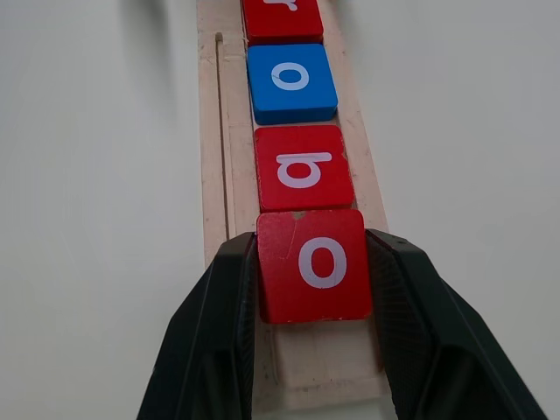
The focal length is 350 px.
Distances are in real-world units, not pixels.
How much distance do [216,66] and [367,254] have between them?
0.300 feet

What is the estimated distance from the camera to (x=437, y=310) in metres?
0.063

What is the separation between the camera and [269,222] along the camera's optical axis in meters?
0.094

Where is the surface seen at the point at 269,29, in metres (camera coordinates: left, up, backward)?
(0.003, 0.071, -0.136)

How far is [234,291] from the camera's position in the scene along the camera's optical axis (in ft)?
0.229

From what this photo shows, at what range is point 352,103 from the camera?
0.134m

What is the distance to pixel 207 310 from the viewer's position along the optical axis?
0.216 feet

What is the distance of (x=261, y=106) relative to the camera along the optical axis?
0.123 metres

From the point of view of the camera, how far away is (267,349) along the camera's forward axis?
0.099 meters

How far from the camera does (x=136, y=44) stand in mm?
143

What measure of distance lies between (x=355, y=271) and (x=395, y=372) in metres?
0.025

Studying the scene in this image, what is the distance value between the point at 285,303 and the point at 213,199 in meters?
0.045

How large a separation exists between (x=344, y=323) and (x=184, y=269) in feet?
0.175

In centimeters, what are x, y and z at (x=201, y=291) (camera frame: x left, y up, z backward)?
(1.5, -1.7, -7.0)

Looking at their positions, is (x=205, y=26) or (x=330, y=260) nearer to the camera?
(x=330, y=260)

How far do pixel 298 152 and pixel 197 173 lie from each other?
0.037 m

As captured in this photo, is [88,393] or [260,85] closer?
[88,393]

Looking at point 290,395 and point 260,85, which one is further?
point 260,85

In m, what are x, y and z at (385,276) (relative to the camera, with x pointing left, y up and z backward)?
(-0.026, -0.016, -0.083)

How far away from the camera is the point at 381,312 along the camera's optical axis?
8.6 centimetres
